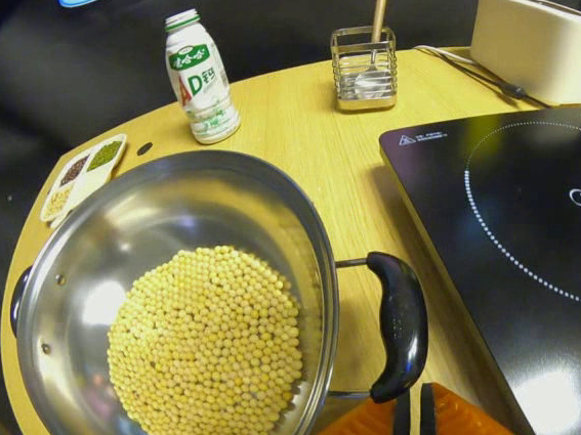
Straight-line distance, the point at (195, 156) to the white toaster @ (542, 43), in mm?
403
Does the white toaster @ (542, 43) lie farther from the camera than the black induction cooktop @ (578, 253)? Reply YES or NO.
YES
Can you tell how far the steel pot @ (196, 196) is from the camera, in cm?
27.0
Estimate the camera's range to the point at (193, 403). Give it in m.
0.189
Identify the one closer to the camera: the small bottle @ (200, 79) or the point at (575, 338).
point at (575, 338)
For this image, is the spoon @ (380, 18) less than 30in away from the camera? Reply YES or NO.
YES
